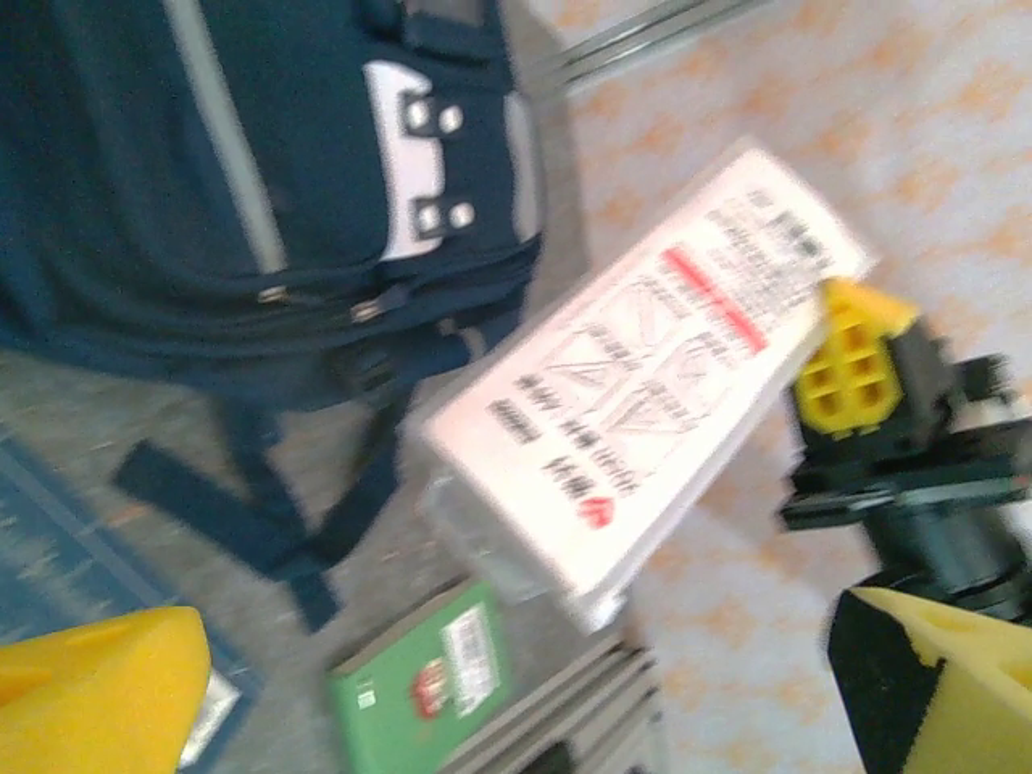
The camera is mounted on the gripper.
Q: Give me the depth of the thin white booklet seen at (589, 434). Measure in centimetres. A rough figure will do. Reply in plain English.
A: The camera sees the thin white booklet seen at (589, 434) at a depth of 21 centimetres.
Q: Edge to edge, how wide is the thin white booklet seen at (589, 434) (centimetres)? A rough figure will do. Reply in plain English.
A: The thin white booklet seen at (589, 434) is approximately 8 centimetres in width.
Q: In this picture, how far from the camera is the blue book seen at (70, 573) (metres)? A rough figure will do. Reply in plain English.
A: The distance from the camera to the blue book seen at (70, 573) is 0.25 metres.
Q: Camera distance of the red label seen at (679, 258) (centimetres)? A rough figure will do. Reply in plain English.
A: The red label seen at (679, 258) appears at a camera distance of 25 centimetres.
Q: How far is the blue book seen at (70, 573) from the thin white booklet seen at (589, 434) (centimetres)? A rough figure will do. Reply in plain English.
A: The real-world distance between the blue book seen at (70, 573) and the thin white booklet seen at (589, 434) is approximately 21 centimetres.
